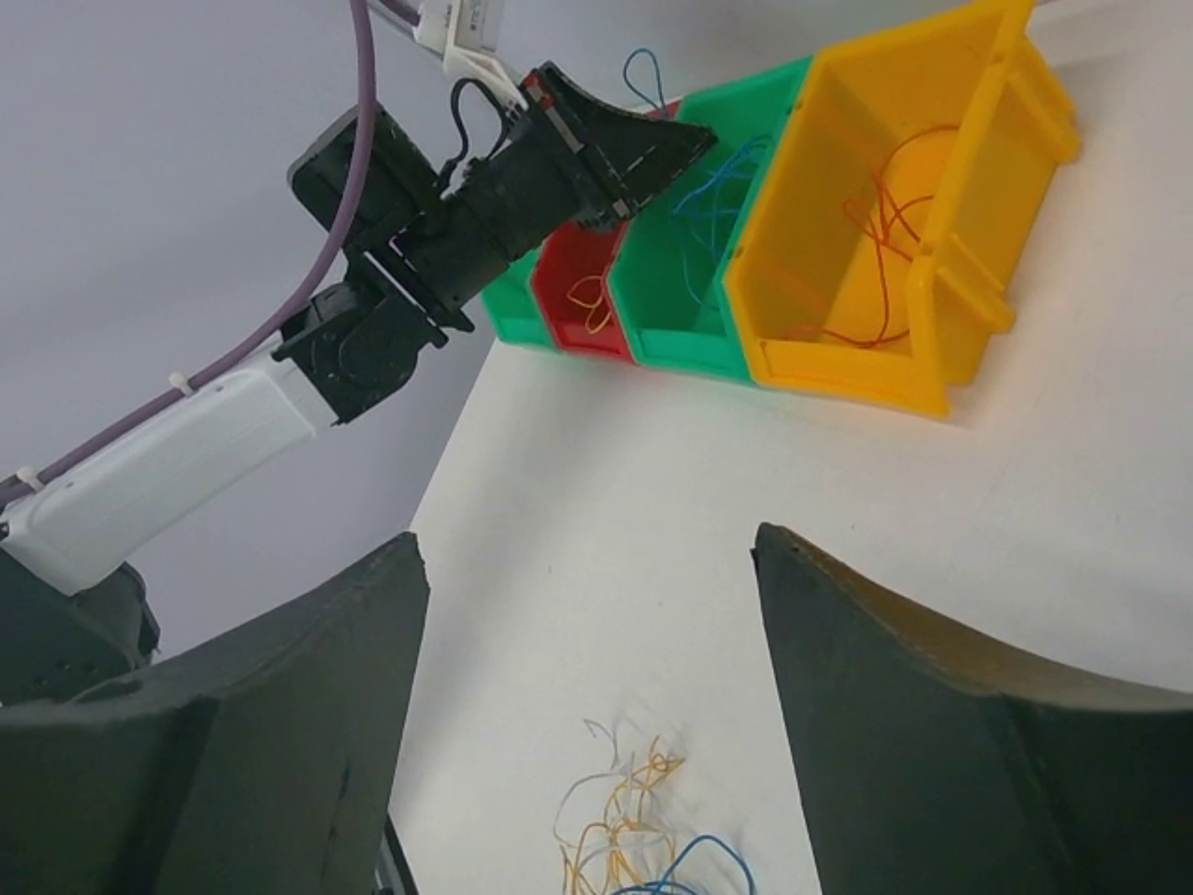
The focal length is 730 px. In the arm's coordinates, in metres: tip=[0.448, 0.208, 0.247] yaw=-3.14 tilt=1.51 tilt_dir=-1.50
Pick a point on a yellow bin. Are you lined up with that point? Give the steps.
Yellow bin: at (929, 131)
Going straight down, the gripper lands at: (1057, 728)
Gap right in the picture ≈ 0.047 m (measured in the arm's xy plane; from this camera angle, the point appears left of the landing spot)
Gap up in the picture ≈ 0.308 m
Picture right, in the arm's axes = (cos(yaw), sin(yaw)) = (cos(-3.14), sin(-3.14)) = (-1.000, -0.002)
Picture up, in the arm's axes = (-sin(yaw), cos(yaw)) = (0.002, -1.000)
Move = gap right × picture right + gap up × picture up = 0.047 × (-1.000, -0.002) + 0.308 × (0.002, -1.000) = (-0.046, -0.308) m
New position = tip + move = (0.448, 0.208) + (-0.046, -0.308) = (0.402, -0.100) m
Distance to move = √((-0.046)² + (-0.308)²) = 0.311 m
Lined up (within 0.02 m)? 0.311 ≥ 0.02, so no
